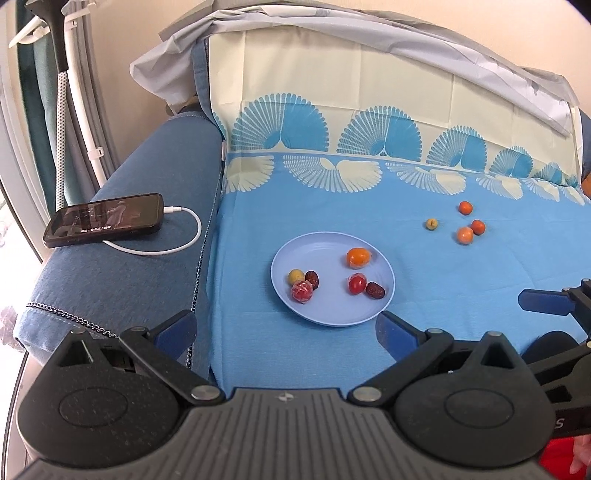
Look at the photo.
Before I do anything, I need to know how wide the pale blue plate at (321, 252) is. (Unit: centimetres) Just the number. 19.9
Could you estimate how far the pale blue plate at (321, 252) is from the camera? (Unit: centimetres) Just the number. 48.3
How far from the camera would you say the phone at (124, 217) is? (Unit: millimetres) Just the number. 283
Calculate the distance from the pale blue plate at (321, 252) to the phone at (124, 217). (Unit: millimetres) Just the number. 325
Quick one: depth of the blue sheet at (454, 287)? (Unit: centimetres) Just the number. 43.1
